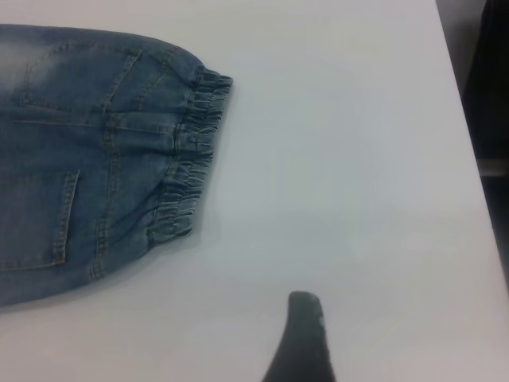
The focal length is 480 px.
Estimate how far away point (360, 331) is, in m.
0.40
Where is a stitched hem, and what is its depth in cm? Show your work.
Position in the image: (188, 170)
Opposite edges: (173, 156), (209, 165)
Span in the image = √((209 - 173)² + (165 - 156)²) = 37 px
True span ≈ 4.0 cm
Depth = focal length · true span / span in the image = 480 · 4.0 / 37 = 51.9 cm
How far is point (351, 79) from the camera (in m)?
0.55
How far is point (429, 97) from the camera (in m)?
0.52
